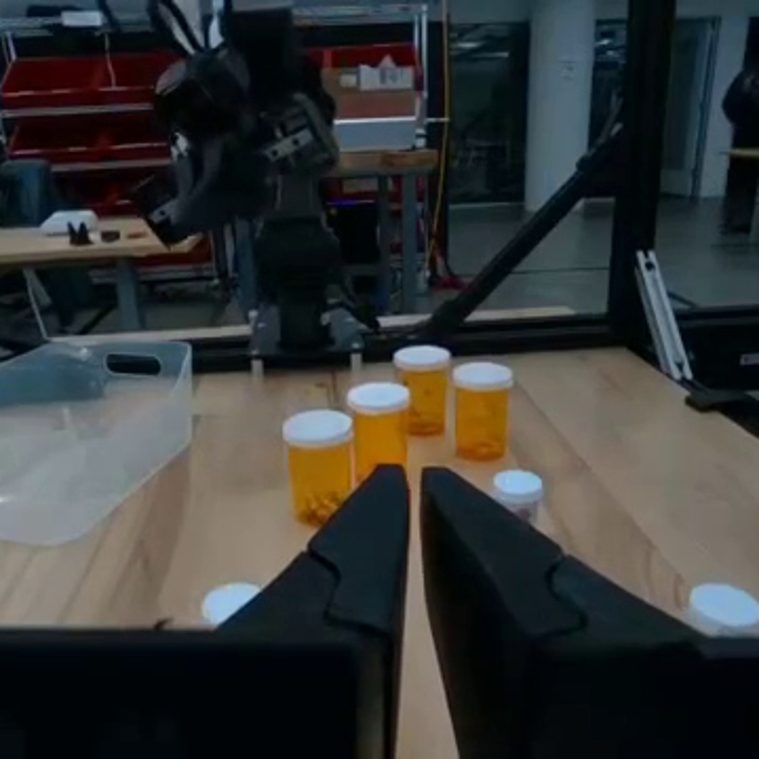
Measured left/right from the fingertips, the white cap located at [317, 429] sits 39 millimetres left.
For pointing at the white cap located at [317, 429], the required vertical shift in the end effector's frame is down.
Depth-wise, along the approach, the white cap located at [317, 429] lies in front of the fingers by 308 millimetres.
